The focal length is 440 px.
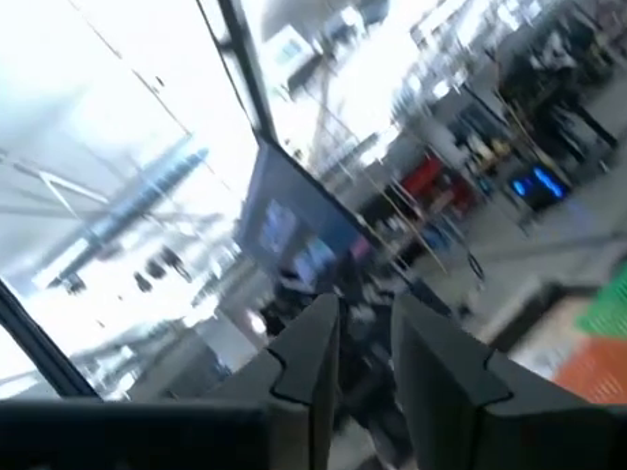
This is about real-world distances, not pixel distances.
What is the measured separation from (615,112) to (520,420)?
5.32 m

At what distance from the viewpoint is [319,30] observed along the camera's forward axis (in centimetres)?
377.6

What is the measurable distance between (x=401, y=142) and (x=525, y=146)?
4.357 ft

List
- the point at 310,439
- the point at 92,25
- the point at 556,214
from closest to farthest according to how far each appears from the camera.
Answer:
the point at 310,439, the point at 92,25, the point at 556,214

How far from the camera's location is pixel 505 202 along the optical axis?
473.7cm

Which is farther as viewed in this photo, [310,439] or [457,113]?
[457,113]

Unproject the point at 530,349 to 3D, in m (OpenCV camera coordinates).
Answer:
(0.353, 0.186, 0.707)

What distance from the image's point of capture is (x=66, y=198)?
360.2cm

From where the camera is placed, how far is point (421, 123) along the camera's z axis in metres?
5.07

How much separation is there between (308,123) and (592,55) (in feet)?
9.56

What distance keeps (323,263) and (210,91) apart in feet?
9.22

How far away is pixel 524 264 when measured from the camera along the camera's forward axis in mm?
3765

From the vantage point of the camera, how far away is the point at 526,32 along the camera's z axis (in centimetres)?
450.5

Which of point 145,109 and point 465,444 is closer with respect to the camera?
point 465,444

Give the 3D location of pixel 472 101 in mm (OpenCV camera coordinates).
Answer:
(1733, -1458, 4779)

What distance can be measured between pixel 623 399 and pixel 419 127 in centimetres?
492.2

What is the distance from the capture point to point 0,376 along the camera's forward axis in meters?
3.54

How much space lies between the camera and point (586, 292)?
69.7 centimetres

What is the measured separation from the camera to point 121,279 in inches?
181.66

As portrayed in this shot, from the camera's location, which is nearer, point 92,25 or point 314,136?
point 92,25

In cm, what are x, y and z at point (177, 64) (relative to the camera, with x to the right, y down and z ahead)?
(-98.0, -123.3, 321.3)

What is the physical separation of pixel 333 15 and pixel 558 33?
2.43 metres

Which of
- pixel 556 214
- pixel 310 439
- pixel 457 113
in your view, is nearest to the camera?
pixel 310 439
